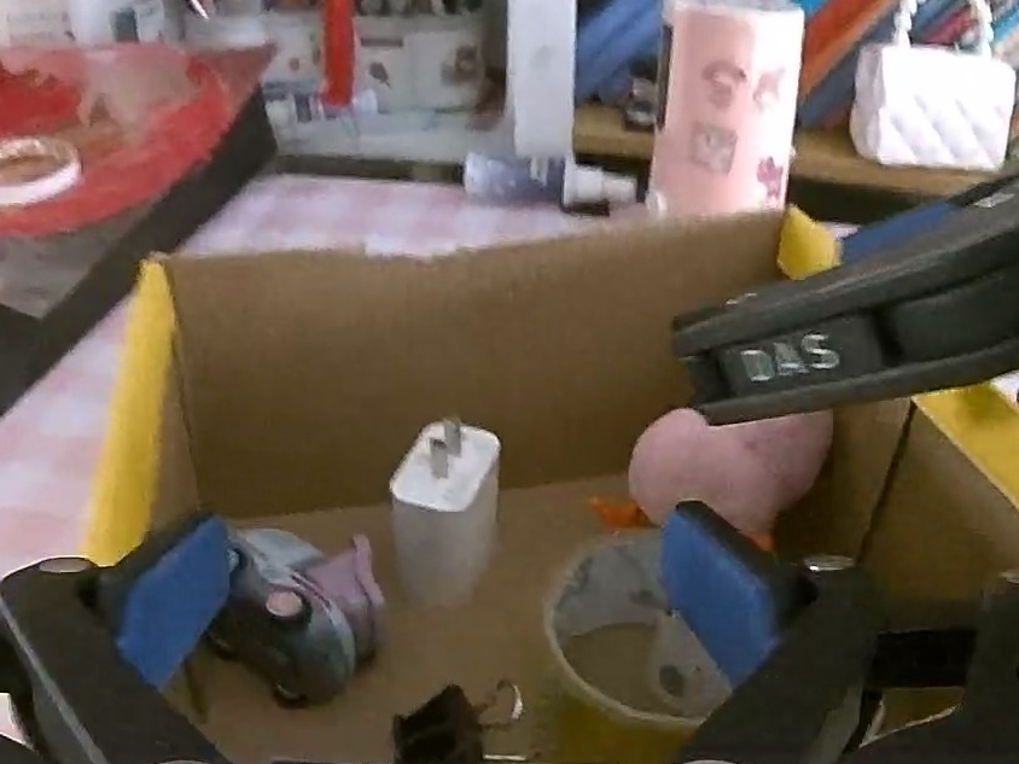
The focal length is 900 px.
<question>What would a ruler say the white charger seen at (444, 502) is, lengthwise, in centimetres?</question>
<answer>~6.6 centimetres</answer>
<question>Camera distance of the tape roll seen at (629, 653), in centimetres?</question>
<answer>~27.1 centimetres</answer>
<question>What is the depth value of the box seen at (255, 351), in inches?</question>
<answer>~12.1 inches</answer>
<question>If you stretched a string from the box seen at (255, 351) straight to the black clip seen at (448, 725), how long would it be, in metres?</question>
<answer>~0.141 metres</answer>
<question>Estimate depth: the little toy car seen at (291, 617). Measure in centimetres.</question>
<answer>~24.8 centimetres</answer>
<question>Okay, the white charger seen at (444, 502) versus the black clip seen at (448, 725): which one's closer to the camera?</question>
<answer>the black clip</answer>
